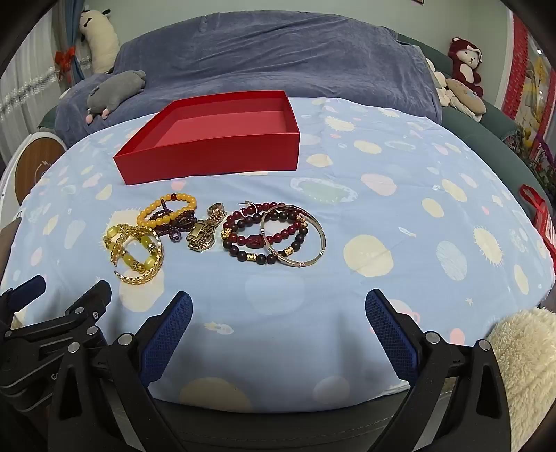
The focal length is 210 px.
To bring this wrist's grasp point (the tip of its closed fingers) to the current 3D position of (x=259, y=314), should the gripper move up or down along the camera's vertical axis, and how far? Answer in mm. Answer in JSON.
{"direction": "down", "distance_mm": 20}

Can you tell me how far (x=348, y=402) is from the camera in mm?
103

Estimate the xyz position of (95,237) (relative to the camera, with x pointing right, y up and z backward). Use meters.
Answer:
(-0.216, -0.004, -0.185)

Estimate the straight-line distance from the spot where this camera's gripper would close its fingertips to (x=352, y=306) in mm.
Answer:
59

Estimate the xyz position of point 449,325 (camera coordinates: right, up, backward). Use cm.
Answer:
(14.4, -7.7, -12.8)

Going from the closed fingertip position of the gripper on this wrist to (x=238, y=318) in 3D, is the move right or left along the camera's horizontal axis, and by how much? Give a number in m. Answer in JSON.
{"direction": "left", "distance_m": 0.030}

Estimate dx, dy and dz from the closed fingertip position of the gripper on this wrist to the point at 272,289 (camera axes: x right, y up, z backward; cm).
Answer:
(-0.6, -0.4, -2.8)

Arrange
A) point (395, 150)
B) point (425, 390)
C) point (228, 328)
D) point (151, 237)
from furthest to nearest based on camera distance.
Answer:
point (395, 150) > point (151, 237) > point (228, 328) > point (425, 390)

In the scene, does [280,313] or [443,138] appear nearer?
[280,313]

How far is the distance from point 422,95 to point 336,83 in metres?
0.554

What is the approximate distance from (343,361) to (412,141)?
42.2cm

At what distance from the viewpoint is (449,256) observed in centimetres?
17.3

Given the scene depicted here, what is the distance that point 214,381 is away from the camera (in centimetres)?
11.1

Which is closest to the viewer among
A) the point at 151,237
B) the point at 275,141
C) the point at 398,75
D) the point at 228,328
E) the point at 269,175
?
the point at 228,328

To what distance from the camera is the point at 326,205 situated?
215 mm

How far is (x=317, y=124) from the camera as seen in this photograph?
358 mm

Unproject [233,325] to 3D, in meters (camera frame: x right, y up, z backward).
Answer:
(-0.032, -0.063, -0.138)

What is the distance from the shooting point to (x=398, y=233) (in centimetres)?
19.2

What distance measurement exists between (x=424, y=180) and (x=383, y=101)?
851 millimetres

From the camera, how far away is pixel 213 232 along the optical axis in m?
0.190

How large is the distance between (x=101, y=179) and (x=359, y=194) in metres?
0.390

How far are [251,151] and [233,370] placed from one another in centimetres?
21.2

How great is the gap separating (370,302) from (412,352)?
0.149ft

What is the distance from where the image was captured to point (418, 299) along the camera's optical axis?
14.6 cm

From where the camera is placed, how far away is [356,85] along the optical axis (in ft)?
2.728

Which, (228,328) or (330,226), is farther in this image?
(330,226)

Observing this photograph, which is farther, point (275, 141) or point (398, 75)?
point (398, 75)
